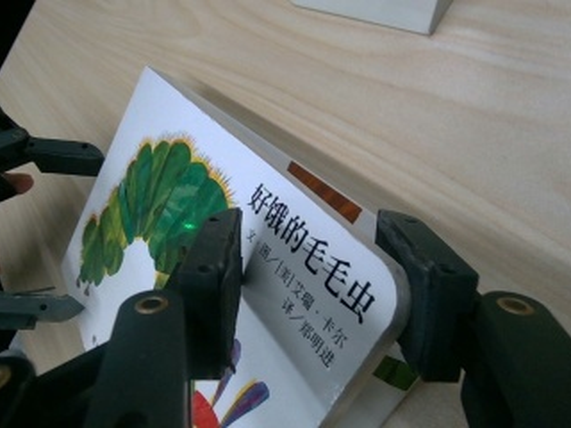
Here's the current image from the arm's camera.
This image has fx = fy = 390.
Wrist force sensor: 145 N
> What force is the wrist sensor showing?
145 N
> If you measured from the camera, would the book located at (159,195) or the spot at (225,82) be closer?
the book located at (159,195)
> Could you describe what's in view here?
A white picture book with a green caterpillar and Chinese text on its cover is on a light wood-grain surface. Dark gripper parts reach in from the bottom and the left, with the book's edge between two of them. Part of a white object is visible at the top.
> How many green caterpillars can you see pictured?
One
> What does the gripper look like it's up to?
It seems to be grasping a picture book by its edge.
